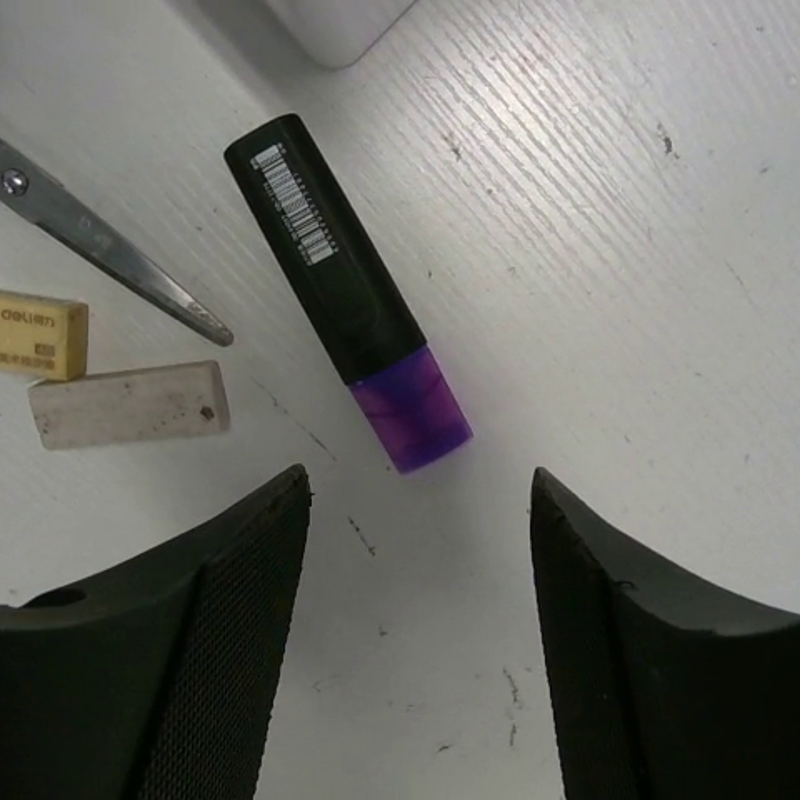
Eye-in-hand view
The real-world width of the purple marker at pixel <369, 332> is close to 0.025m.
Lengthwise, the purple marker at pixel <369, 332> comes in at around 0.104m.
